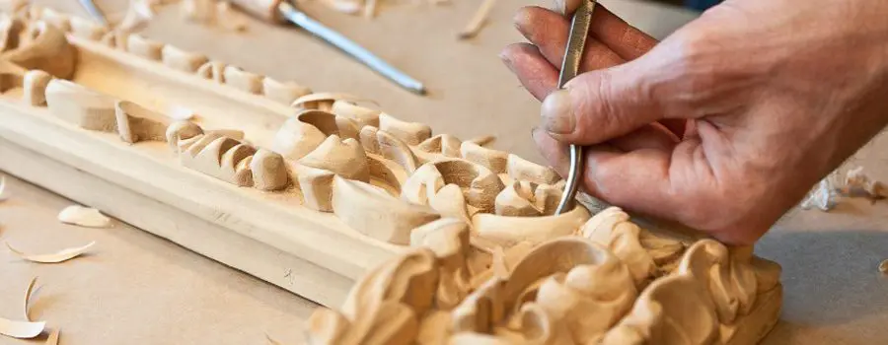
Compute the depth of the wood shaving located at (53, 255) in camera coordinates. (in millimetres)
Around 592 mm.
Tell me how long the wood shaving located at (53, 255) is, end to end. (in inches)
Around 1.5 in.
